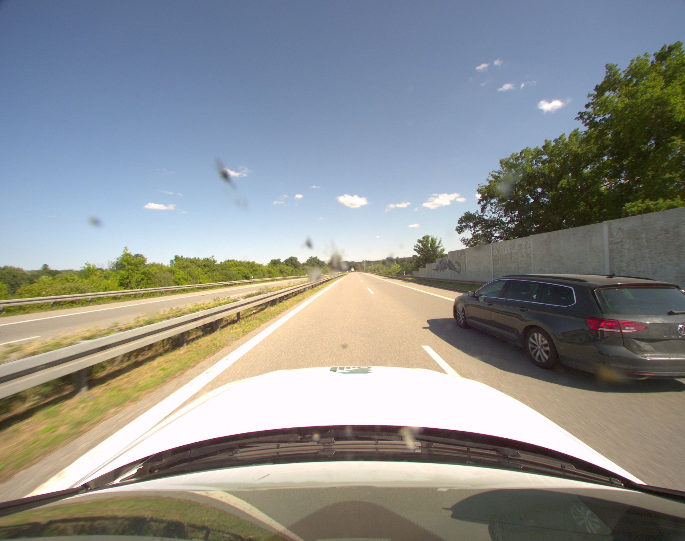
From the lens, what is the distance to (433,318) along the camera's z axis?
7964mm

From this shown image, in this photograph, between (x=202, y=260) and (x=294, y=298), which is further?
(x=202, y=260)

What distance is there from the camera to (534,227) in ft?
139

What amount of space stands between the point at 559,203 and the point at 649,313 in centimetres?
4232

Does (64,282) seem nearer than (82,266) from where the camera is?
Yes

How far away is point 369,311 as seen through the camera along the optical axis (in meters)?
9.58

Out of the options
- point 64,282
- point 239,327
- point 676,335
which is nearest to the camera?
point 676,335

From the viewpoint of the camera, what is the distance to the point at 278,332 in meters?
6.39

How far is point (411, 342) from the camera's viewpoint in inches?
210

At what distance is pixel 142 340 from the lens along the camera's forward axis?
384 cm

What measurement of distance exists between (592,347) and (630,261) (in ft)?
32.1

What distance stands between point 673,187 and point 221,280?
4852 cm

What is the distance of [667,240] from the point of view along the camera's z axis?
8225 mm

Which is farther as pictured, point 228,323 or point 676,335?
point 228,323

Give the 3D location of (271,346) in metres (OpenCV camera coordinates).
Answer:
(-1.57, 1.59, 5.30)

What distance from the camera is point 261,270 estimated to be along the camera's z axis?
56.0 metres

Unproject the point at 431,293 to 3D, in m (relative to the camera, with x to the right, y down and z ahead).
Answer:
(5.49, 1.55, 16.75)

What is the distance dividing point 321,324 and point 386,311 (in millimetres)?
3172

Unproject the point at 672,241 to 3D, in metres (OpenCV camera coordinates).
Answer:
(10.31, -0.86, 8.14)

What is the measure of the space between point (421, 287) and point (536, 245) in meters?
9.40

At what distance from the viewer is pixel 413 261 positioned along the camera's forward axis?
144ft

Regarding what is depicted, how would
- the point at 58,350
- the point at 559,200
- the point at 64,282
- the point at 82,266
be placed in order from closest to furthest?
1. the point at 58,350
2. the point at 64,282
3. the point at 82,266
4. the point at 559,200

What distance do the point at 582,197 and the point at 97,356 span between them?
44621 mm
